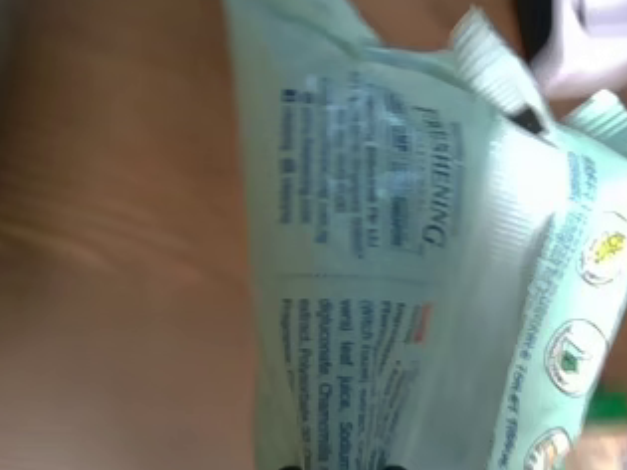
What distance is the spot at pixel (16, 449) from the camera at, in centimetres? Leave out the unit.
39.1
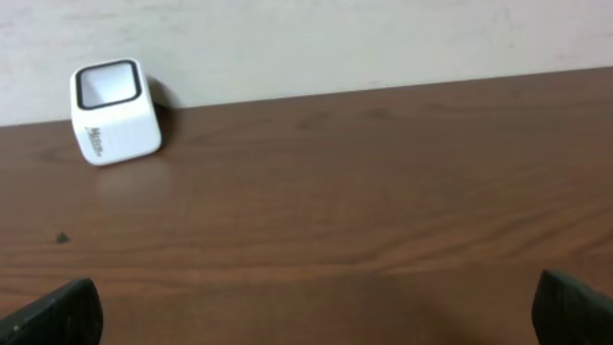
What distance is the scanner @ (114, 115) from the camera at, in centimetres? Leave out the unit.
46.6
